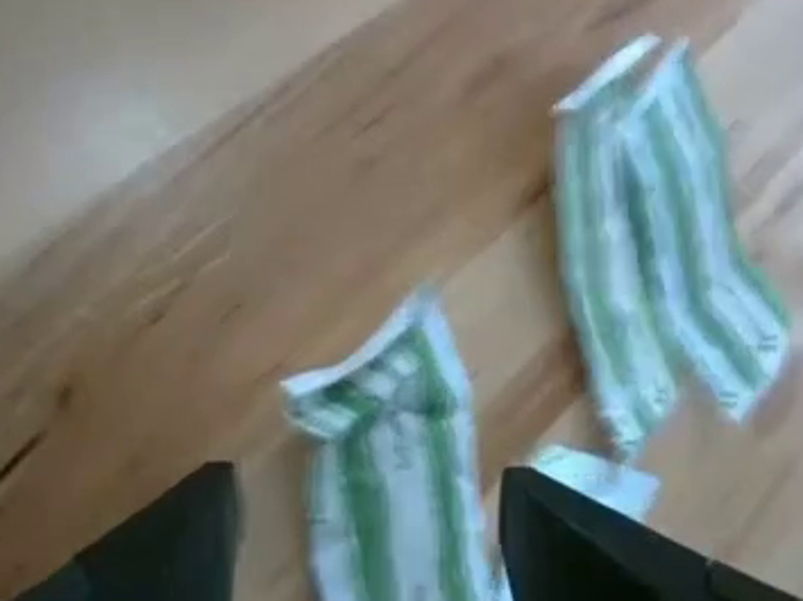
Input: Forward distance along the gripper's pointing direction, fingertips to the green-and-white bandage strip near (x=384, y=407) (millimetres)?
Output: About 21 millimetres
